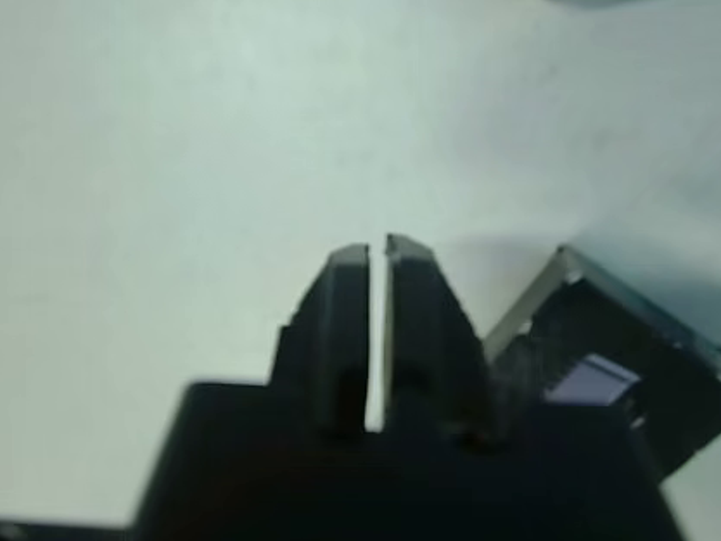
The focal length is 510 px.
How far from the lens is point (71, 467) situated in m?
0.27

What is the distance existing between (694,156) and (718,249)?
27mm

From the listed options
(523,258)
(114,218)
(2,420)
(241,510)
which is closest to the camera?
(241,510)

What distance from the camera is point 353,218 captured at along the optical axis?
17.7 centimetres

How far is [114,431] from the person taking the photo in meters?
0.25

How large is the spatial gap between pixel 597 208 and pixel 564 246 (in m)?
0.01

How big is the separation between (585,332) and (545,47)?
0.08m

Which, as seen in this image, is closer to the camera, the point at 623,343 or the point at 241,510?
the point at 241,510

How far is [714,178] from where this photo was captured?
137mm

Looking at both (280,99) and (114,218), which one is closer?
(280,99)

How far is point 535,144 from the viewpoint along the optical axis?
5.94 inches

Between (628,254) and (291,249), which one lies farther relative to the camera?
(291,249)

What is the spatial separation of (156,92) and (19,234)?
0.10 m

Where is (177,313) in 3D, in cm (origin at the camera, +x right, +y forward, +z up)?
(-7.7, 21.4, -1.8)

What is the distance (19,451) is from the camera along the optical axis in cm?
27.8

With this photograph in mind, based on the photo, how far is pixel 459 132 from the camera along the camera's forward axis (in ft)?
0.52

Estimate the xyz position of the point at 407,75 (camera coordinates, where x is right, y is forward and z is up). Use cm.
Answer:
(1.4, 15.7, 5.9)

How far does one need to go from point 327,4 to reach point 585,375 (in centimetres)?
13.2

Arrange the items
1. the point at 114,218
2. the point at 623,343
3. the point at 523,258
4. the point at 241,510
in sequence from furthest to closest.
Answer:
the point at 114,218
the point at 523,258
the point at 623,343
the point at 241,510

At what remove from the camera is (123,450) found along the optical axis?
251 mm

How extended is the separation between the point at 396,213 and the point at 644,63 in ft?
0.26

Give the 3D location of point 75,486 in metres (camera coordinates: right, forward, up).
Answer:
(-0.154, 0.272, -0.117)

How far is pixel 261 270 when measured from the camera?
195 mm
